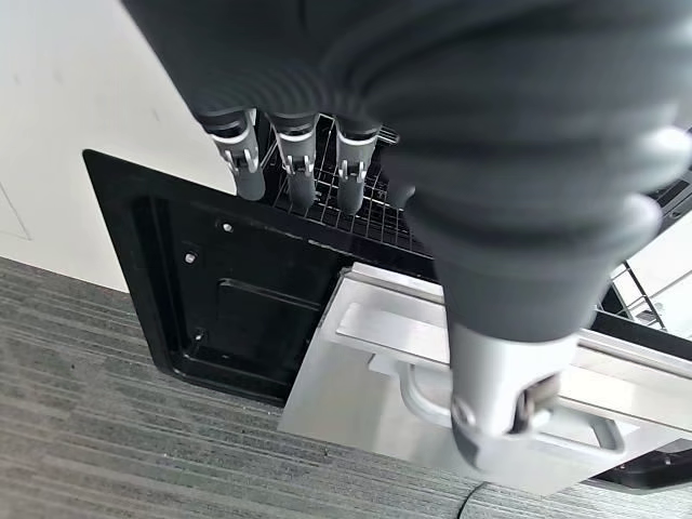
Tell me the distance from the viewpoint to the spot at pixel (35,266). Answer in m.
0.708

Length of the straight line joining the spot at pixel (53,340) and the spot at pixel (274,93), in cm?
80.0

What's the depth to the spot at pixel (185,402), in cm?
63.3

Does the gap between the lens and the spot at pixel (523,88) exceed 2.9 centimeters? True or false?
True.

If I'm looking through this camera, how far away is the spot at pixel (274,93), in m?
0.071

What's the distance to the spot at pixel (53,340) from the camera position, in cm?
63.3

